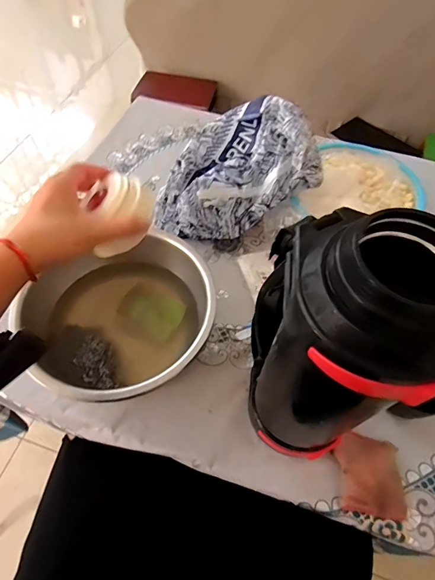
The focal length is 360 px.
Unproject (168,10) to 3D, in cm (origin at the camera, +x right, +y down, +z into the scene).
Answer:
(-18.9, -106.9, 138.0)

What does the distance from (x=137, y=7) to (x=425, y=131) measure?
1261mm

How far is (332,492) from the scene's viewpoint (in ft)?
1.66

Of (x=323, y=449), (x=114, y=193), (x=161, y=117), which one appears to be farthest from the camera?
(x=161, y=117)

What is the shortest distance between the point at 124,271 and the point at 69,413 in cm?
24.3

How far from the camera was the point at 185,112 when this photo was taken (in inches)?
37.67

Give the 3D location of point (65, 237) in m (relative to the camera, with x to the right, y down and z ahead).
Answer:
(-0.133, -0.046, 0.316)

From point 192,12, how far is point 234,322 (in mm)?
1323

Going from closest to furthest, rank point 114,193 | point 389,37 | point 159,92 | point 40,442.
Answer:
point 114,193, point 40,442, point 389,37, point 159,92

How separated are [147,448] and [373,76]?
5.160ft

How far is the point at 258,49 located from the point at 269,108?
1.04 metres

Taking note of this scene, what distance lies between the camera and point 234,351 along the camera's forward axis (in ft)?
2.00

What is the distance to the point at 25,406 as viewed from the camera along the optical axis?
57.1 centimetres

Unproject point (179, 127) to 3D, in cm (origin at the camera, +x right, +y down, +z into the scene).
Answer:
(-9.8, -42.4, 94.3)

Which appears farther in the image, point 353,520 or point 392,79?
point 392,79

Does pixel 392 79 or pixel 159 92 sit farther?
pixel 159 92

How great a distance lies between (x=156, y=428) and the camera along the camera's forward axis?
54.1cm

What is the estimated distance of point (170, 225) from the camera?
726 mm

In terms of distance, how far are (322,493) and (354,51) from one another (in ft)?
5.05

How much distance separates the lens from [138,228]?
358mm

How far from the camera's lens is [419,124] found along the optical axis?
4.867 ft

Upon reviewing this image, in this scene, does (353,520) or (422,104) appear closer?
(353,520)

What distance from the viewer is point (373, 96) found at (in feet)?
4.82
